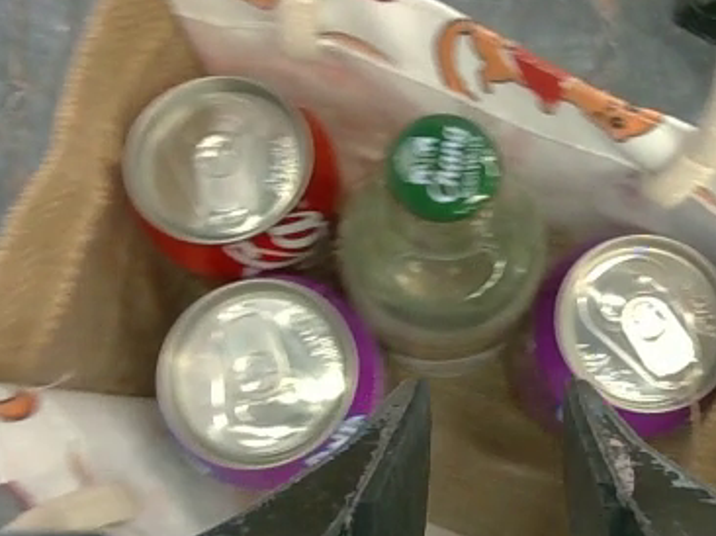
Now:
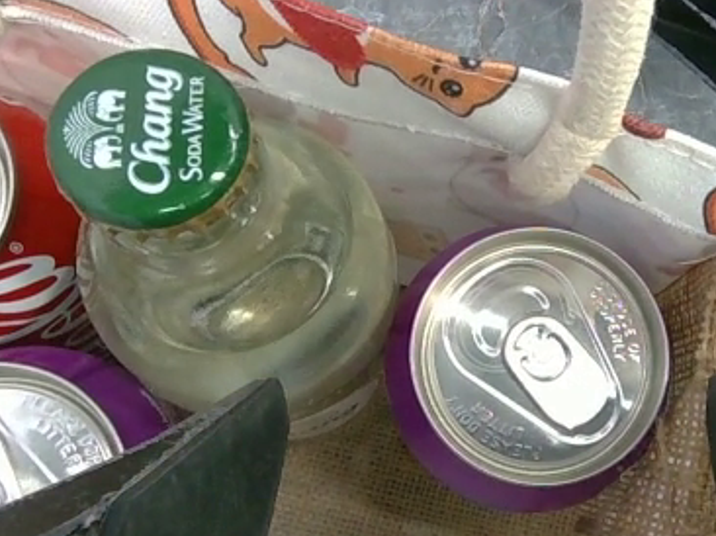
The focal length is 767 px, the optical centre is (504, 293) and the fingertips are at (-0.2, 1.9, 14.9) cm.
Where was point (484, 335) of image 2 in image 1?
[606, 305]
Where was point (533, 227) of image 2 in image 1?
[651, 235]
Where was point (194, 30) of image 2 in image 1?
[448, 65]
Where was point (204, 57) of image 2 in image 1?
[448, 83]
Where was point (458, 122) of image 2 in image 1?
[614, 146]
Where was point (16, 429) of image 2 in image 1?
[282, 326]
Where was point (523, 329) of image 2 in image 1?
[636, 303]
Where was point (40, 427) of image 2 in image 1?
[297, 327]
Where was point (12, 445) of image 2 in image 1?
[279, 335]
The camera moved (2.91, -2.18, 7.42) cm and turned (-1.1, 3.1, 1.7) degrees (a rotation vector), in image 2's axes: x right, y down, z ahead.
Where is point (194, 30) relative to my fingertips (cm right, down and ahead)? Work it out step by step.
In image 1: (448, 65)
Lens distortion: small
With the camera's turn undone = (448, 65) rotated by (1.1, -3.1, -1.7) degrees = (399, 50)
Parallax in x = 399 − 194 = 205 px
Pixels from centre = 399 − 504 = -105 px
Depth = (focal length × move right − pixels from centre × move ahead) ÷ parallax = (767 × 2.91 − (-105) × 7.42) ÷ 205 = (2231.97 − (-779.1)) ÷ 205 = 3011.07 ÷ 205 = 14.7 cm
Right of the camera = (x − centre x) × depth ÷ focal length = (194 − 504) × 14.7 ÷ 767 = -5.9 cm
Down from the camera = (y − centre y) × depth ÷ focal length = (30 − 293) × 14.7 ÷ 767 = -5.0 cm
From the fingertips = (right, down, depth) − fingertips = (-5.9, -5.0, 14.7) − (-0.2, 1.9, 14.9) = (-5.7, -6.9, -0.2) cm
If I closed now, would that point be between the fingertips? no
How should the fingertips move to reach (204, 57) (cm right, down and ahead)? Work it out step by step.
In image 1: (448, 83)
Lens distortion: small
With the camera's turn undone = (448, 83) rotated by (1.1, -3.1, -1.7) degrees = (399, 68)
Parallax in x = 399 − 204 = 195 px
Pixels from centre = 399 − 504 = -105 px
Depth = (focal length × move right − pixels from centre × move ahead) ÷ parallax = (767 × 2.91 − (-105) × 7.42) ÷ 195 = (2231.97 − (-779.1)) ÷ 195 = 3011.07 ÷ 195 = 15.4 cm
Right of the camera = (x − centre x) × depth ÷ focal length = (204 − 504) × 15.4 ÷ 767 = -6.0 cm
Down from the camera = (y − centre y) × depth ÷ focal length = (57 − 293) × 15.4 ÷ 767 = -4.7 cm
From the fingertips = (right, down, depth) − fingertips = (-6.0, -4.7, 15.4) − (-0.2, 1.9, 14.9) = (-5.8, -6.6, 0.5) cm
If I closed now, would that point be between the fingertips? no
